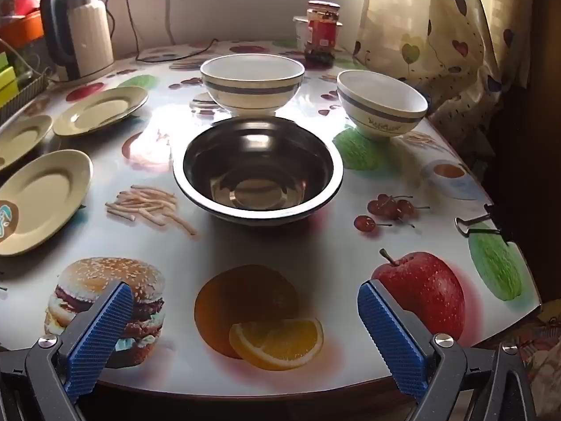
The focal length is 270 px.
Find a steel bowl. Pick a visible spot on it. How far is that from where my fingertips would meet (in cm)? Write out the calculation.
Where the fingertips would meet: pixel (245, 277), depth ≈ 12.9 cm
Steel bowl: pixel (259, 172), depth ≈ 24.4 cm
Forward = object depth − fingertip depth = 24.4 − 12.9 = 11.5 cm
Right of the fingertips ≈ 1.3 cm
Down from the fingertips ≈ -6.4 cm
Distance = √(forward² + right² + down²) = √(11.5² + 1.3² + (-6.4)²) = 13.2 cm
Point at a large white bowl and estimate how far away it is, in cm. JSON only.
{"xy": [251, 83], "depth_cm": 22.9}
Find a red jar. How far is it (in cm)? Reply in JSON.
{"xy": [323, 29], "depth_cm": 43.7}
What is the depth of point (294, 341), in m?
0.144
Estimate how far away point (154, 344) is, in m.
0.142
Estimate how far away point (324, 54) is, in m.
0.477
